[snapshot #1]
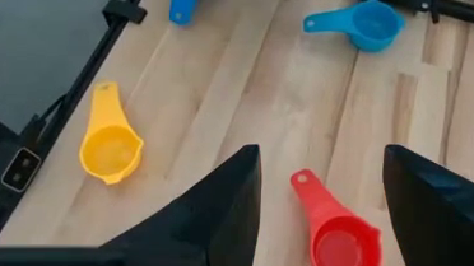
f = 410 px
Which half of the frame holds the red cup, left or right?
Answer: Right.
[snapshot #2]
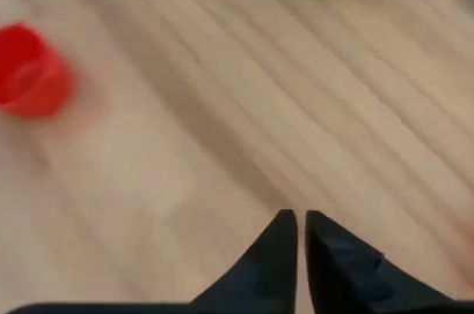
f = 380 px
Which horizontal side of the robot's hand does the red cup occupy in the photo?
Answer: Left.
